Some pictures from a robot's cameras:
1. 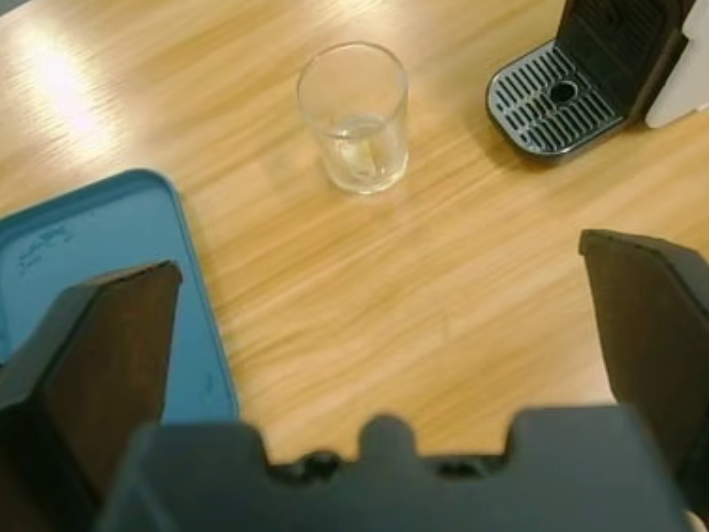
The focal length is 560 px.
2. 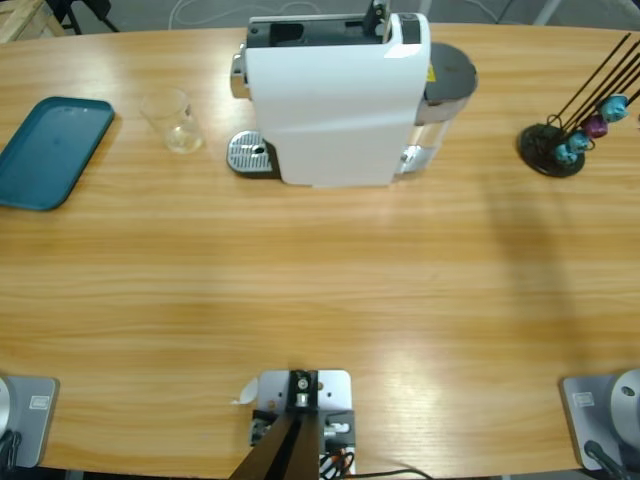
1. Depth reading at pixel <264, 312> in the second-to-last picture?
408 millimetres
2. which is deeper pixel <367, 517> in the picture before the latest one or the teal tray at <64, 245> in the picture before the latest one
the teal tray at <64, 245> in the picture before the latest one
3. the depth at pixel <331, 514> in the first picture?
48 millimetres
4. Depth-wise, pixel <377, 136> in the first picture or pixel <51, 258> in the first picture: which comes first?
pixel <377, 136> in the first picture
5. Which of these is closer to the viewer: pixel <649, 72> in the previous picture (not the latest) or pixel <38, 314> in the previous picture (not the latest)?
pixel <649, 72> in the previous picture (not the latest)
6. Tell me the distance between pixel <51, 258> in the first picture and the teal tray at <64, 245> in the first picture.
14 millimetres
